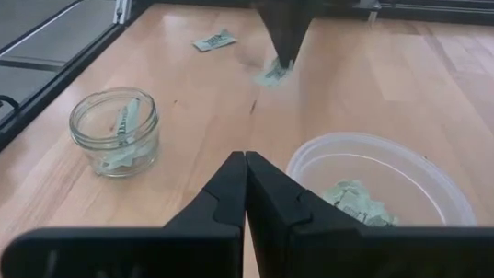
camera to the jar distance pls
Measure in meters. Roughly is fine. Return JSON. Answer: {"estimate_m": 0.27}
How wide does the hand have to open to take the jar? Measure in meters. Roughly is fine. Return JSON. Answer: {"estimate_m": 0.06}
